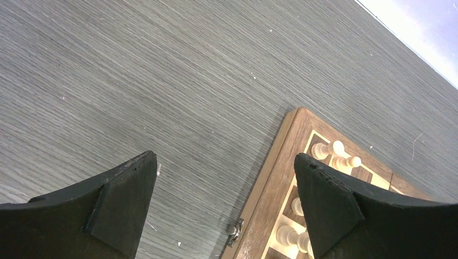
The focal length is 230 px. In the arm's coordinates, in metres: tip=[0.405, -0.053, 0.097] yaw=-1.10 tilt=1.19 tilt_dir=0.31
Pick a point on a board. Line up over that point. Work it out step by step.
Board: at (268, 213)
Going straight down, the gripper lands at: (195, 172)
Offset right in the picture: about 0.063 m
Offset up in the picture: about -0.037 m
Picture right, in the arm's axes = (cos(yaw), sin(yaw)) = (cos(-1.10), sin(-1.10)) = (0.454, -0.891)
Picture up, in the arm's axes = (-sin(yaw), cos(yaw)) = (0.891, 0.454)
Move = offset right * picture right + offset up * picture up = 0.063 * (0.454, -0.891) + (-0.037) * (0.891, 0.454) = (-0.004, -0.073) m
New position = tip + move = (0.405, -0.053) + (-0.004, -0.073) = (0.401, -0.126) m
Length of the move = sqrt((-0.004)^2 + (-0.073)^2) = 0.073 m
Lined up to begin with (within 0.02 m)? 0.073 >= 0.02, so no
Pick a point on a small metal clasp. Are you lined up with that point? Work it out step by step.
Small metal clasp: at (234, 229)
Going straight down, the gripper lands at: (195, 172)
Offset right in the picture: about 0.035 m
Offset up in the picture: about -0.050 m
Picture right, in the arm's axes = (cos(yaw), sin(yaw)) = (cos(-1.10), sin(-1.10)) = (0.454, -0.891)
Picture up, in the arm's axes = (-sin(yaw), cos(yaw)) = (0.891, 0.454)
Move = offset right * picture right + offset up * picture up = 0.035 * (0.454, -0.891) + (-0.050) * (0.891, 0.454) = (-0.029, -0.054) m
New position = tip + move = (0.405, -0.053) + (-0.029, -0.054) = (0.376, -0.107) m
Length of the move = sqrt((-0.029)^2 + (-0.054)^2) = 0.061 m
Lined up (within 0.02 m)? 0.061 >= 0.02, so no
